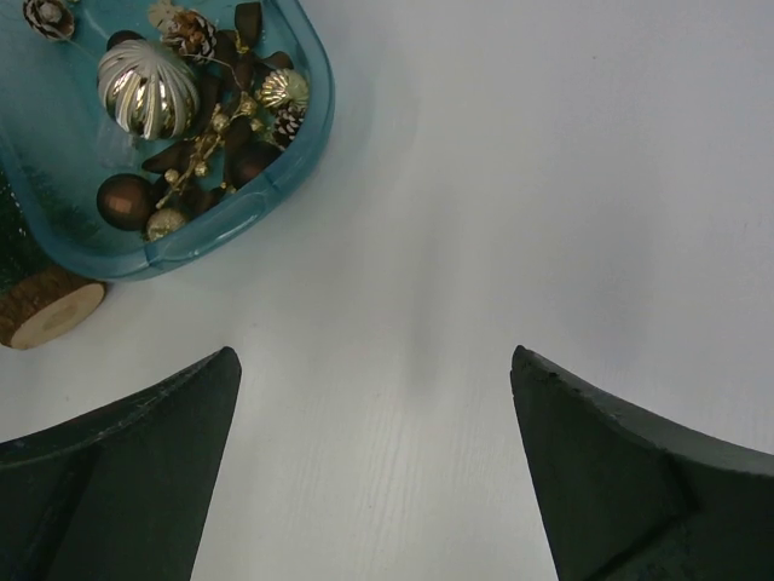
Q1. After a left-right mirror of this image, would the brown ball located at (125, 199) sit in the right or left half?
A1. right

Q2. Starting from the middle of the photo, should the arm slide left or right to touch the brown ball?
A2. left

